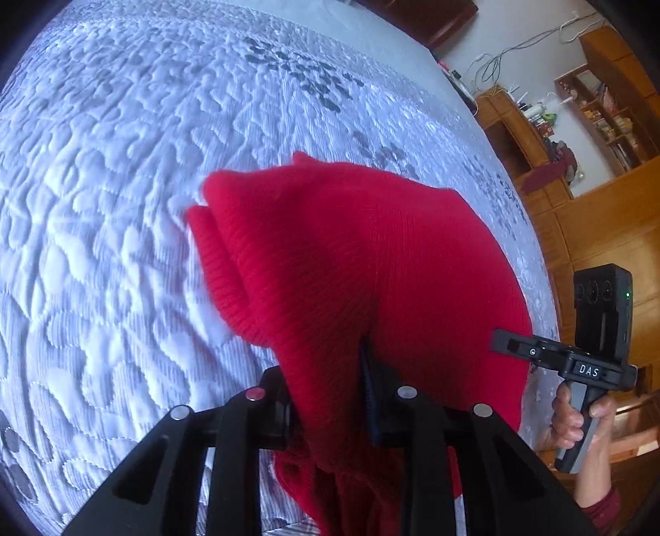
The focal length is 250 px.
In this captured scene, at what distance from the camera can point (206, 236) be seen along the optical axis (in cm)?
10.3

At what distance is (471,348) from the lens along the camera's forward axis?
0.454 feet

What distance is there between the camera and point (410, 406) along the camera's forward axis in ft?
0.22

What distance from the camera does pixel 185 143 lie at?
0.13m

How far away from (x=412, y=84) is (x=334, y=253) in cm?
55.7

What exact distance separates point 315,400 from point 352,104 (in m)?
0.32

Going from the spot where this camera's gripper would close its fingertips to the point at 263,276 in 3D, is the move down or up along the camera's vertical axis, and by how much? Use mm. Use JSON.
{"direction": "up", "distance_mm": 36}

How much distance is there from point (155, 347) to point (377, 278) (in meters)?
0.11

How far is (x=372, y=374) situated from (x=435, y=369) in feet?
0.19

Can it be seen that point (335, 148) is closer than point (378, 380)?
No

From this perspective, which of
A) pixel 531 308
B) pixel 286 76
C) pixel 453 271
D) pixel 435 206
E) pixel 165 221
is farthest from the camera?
pixel 531 308

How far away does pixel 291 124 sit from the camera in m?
0.19

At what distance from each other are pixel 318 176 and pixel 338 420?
4.93 inches

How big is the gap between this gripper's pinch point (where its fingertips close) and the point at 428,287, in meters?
0.07

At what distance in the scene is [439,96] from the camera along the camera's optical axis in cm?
50.5

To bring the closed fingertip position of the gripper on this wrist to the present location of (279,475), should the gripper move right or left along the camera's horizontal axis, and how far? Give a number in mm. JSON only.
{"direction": "left", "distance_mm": 23}

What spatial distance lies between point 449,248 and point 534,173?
1.80 meters

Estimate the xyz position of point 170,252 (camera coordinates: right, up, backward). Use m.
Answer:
(-0.076, 0.013, -0.103)

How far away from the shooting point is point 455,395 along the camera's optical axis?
124mm

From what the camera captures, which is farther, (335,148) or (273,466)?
(335,148)

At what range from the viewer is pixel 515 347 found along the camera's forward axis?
14.4cm

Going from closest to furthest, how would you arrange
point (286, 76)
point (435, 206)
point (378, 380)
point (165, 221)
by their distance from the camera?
1. point (378, 380)
2. point (165, 221)
3. point (435, 206)
4. point (286, 76)

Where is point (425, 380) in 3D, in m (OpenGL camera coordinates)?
(0.052, -0.053, -0.121)

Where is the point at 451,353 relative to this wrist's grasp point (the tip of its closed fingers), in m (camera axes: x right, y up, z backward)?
(0.072, -0.008, -0.001)

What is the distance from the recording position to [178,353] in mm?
91

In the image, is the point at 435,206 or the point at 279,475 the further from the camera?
the point at 435,206

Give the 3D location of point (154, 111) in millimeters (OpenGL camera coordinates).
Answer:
(-126, 123, -119)
